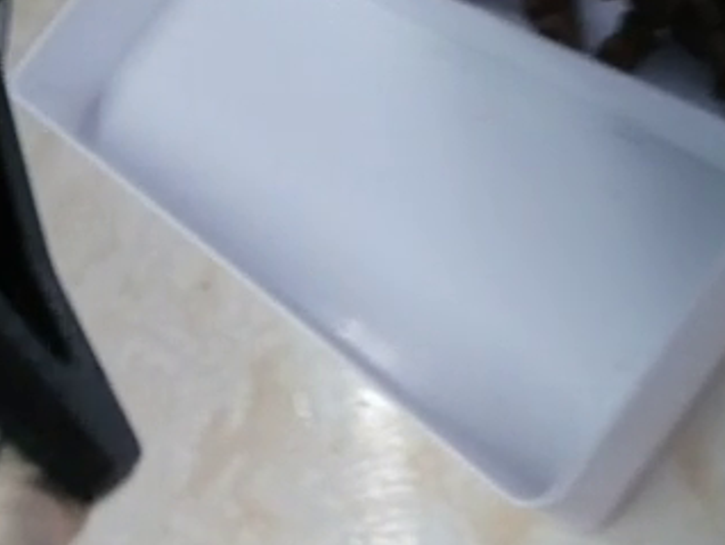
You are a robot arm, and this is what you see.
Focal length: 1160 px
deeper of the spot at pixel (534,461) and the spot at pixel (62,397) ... the spot at pixel (534,461)
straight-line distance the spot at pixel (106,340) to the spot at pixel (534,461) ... 16.3 centimeters
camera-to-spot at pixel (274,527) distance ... 33.4 centimeters
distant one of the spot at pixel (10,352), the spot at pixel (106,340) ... the spot at pixel (106,340)
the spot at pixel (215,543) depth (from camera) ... 34.1 centimeters
